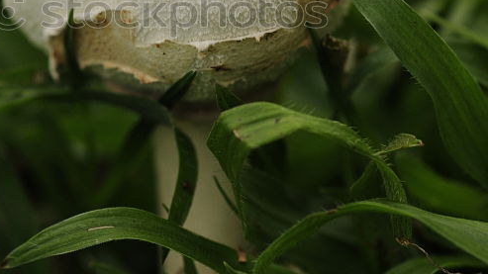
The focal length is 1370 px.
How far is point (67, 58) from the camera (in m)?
0.207
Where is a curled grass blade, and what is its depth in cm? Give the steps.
Pixel: (119, 230)
Opposite edges: (12, 250), (234, 254)
Apparent span = √((234 - 12)² + (254 - 250)²) = 222 px
True span ≈ 3.1 cm
Depth = focal length · true span / apparent span = 1370 · 3.1 / 222 = 19.1 cm
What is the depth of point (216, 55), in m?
0.196
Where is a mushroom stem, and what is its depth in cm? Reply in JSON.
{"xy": [208, 227], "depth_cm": 21.7}
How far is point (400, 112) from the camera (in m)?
0.248
